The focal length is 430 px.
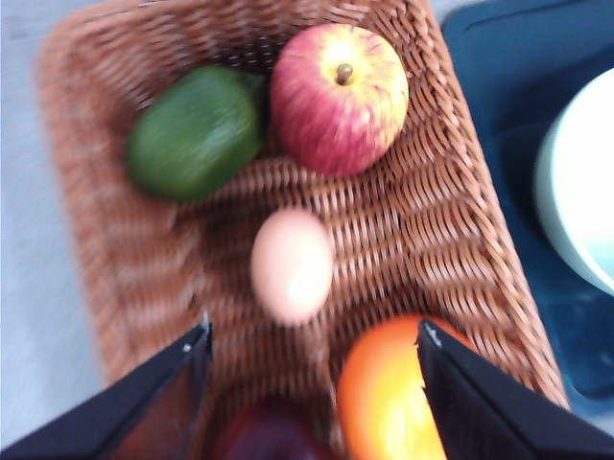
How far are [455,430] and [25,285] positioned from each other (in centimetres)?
25.5

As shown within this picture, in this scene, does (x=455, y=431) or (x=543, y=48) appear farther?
(x=543, y=48)

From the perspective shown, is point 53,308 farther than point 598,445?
Yes

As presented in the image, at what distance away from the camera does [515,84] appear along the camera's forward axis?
0.288 meters

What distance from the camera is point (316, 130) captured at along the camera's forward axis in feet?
0.659

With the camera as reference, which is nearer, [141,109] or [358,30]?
[358,30]

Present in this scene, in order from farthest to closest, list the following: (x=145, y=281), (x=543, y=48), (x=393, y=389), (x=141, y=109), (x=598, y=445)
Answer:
(x=543, y=48), (x=141, y=109), (x=145, y=281), (x=393, y=389), (x=598, y=445)

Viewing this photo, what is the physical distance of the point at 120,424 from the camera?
77 millimetres

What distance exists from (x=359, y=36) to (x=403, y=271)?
0.132 metres

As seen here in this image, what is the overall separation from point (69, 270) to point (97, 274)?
0.249 ft

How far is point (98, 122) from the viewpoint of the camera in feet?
0.730

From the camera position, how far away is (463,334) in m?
0.235

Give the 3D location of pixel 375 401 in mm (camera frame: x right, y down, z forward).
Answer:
(26, 79, 200)

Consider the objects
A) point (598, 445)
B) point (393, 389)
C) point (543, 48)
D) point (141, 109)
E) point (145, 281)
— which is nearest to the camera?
point (598, 445)

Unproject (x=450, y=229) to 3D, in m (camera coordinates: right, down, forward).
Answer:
(0.070, 0.000, 0.233)

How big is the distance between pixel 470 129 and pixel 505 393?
6.40 inches

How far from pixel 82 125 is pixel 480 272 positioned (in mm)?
210

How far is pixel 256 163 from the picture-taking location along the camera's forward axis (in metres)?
0.262

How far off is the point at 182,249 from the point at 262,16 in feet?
0.445

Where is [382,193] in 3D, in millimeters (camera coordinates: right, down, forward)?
(39, -22, 267)

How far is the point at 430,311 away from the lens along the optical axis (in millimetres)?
255

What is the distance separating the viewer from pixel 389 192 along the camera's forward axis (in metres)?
0.266

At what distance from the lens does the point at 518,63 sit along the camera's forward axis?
29.0cm
